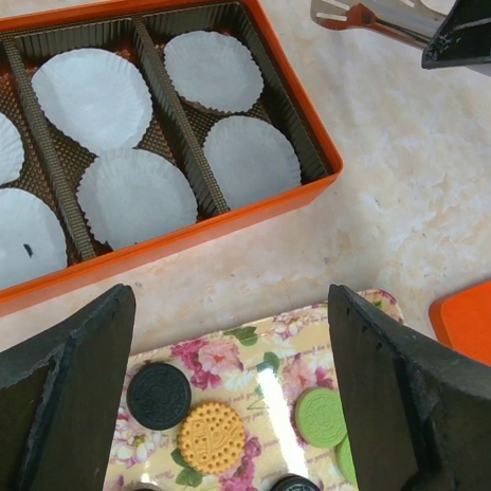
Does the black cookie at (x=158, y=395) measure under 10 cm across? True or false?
true
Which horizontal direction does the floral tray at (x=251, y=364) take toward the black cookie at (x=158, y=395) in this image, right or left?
left
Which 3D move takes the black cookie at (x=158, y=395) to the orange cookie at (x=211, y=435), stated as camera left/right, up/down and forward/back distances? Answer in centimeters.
right by 3.8 cm / down by 2.9 cm / forward by 0.1 cm
